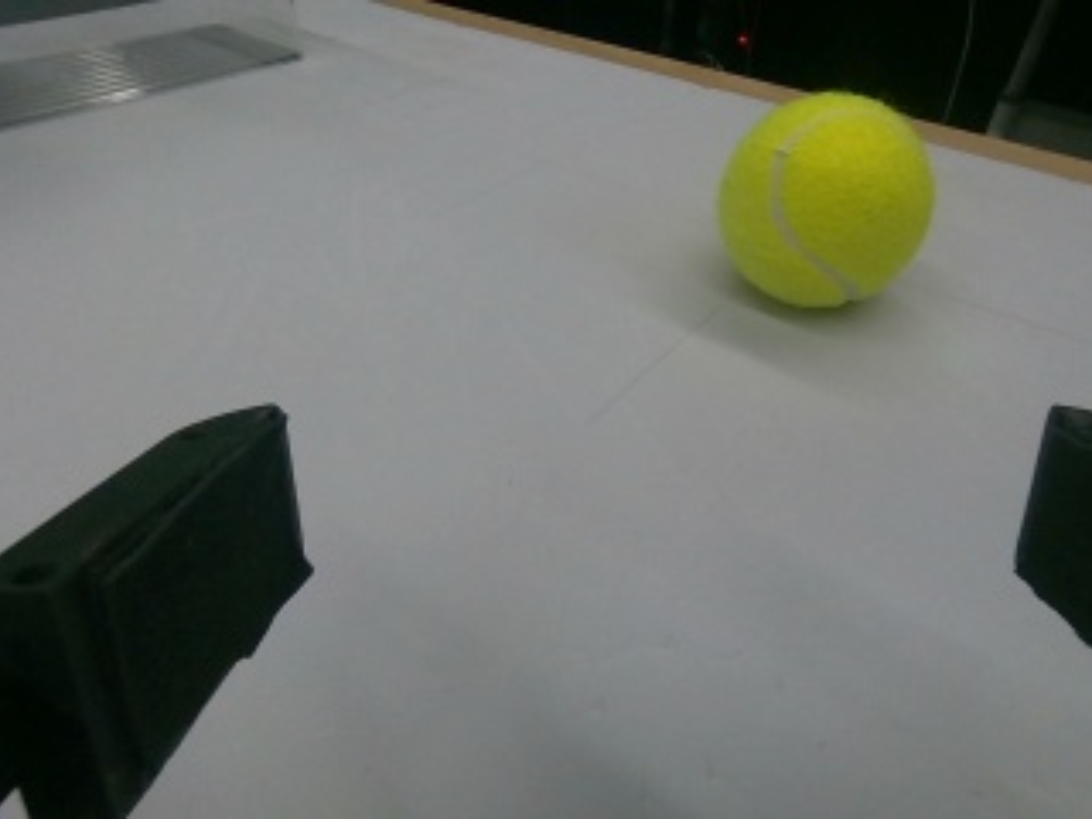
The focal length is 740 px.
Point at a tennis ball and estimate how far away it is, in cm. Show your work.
Pixel: (824, 196)
Edge pixels: (718, 199), (933, 199)
Size in pixels = 933 - 718 = 215 px
True size: about 6.3 cm
Depth = focal length * true size / size in pixels = 740 * 6.3 / 215 = 21.7 cm
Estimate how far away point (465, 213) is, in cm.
29.3
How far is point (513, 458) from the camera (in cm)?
18.9
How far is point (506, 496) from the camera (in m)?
0.18
